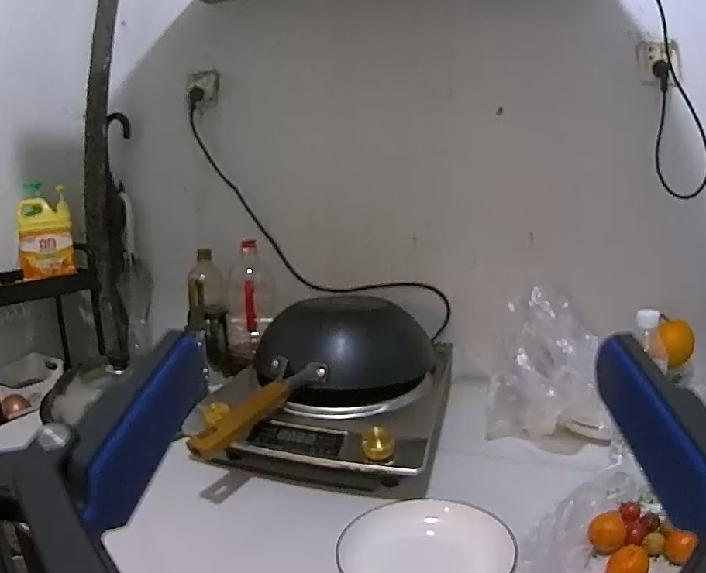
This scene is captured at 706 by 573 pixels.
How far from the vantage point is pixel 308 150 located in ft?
3.164

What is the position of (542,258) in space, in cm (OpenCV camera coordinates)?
(36.0, -4.7, 85.7)

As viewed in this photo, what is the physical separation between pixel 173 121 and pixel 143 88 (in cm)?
15.2

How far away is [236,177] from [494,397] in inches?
28.26

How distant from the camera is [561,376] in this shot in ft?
1.930

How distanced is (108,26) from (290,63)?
21.91 inches

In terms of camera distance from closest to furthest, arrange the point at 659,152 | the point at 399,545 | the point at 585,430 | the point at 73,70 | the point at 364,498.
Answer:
the point at 399,545 < the point at 364,498 < the point at 585,430 < the point at 659,152 < the point at 73,70

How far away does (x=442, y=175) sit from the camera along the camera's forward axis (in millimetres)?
888

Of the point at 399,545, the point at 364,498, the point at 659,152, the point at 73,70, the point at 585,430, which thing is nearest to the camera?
the point at 399,545

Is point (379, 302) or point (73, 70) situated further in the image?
point (73, 70)

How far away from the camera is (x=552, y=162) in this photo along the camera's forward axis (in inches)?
32.12

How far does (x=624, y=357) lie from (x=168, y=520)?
56.2 cm

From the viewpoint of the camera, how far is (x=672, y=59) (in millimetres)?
694

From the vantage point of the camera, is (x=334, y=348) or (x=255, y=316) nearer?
(x=334, y=348)

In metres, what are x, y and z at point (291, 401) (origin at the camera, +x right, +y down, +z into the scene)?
(-0.087, 0.164, 0.656)

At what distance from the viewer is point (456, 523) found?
1.576 feet

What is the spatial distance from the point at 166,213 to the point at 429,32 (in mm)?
751

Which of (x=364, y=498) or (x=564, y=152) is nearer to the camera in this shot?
(x=364, y=498)

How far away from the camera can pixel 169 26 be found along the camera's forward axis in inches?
40.57

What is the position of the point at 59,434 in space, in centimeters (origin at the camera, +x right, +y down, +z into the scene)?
(-5.9, 3.3, 8.0)

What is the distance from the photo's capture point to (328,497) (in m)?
0.571

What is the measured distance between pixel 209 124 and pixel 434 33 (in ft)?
1.810

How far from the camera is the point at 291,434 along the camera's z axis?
598mm
